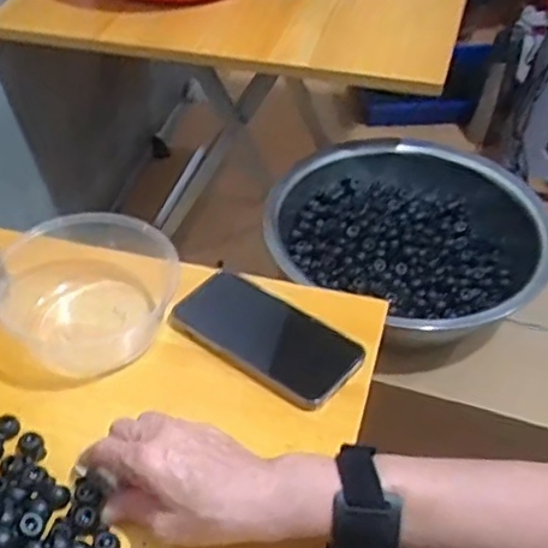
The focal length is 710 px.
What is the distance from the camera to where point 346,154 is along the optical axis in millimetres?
967

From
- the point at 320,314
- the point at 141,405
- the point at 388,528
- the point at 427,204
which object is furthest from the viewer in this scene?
the point at 427,204

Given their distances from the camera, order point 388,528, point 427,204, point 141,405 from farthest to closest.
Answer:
point 427,204, point 141,405, point 388,528

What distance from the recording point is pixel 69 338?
1.815ft

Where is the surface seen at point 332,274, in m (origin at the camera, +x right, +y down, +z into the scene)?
(0.067, 0.006, 0.859)

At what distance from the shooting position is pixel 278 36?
1104 millimetres

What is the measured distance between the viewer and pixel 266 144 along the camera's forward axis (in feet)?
4.545

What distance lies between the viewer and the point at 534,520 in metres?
0.361

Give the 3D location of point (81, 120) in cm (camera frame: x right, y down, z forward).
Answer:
(-40.6, -31.0, 152.5)

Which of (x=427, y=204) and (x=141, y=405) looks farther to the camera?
(x=427, y=204)

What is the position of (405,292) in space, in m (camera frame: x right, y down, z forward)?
(0.150, 0.027, 0.844)

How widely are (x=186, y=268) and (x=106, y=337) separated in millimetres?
99

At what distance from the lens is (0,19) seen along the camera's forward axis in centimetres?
94.9

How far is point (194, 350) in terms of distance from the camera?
545 millimetres

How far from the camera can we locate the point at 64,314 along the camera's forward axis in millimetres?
573

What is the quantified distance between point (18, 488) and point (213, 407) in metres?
0.151

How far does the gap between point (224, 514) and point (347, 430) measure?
14.1 cm

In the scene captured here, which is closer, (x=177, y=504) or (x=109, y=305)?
(x=177, y=504)

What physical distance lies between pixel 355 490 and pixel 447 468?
55 mm

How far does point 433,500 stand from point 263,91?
2.780 ft

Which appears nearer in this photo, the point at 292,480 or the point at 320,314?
the point at 292,480

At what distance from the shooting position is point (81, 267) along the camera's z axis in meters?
0.616

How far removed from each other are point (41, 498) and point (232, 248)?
3.401ft
